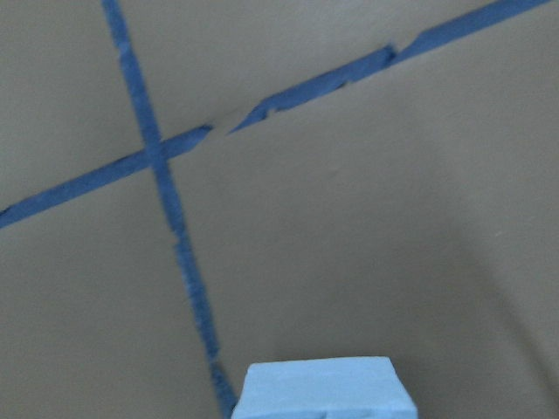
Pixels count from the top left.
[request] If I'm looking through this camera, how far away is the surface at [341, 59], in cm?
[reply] Close to 19.7 cm.
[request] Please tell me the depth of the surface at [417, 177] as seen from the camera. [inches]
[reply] 7.3 in from the camera.
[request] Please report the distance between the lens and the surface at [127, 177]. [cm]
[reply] Roughly 21.0 cm from the viewpoint.
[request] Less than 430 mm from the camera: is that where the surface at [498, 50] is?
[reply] Yes
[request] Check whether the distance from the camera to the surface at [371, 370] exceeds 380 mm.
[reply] No
